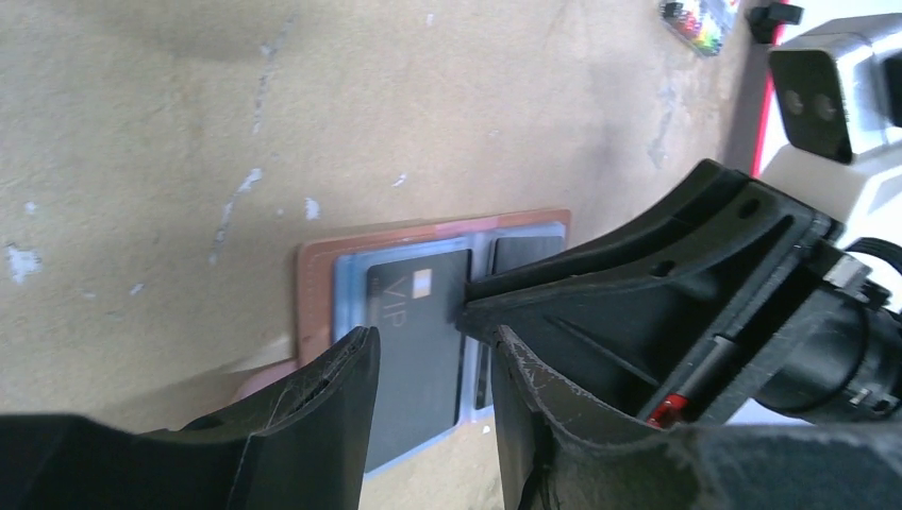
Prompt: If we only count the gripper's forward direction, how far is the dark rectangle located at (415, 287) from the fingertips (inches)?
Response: Around 1.2 in

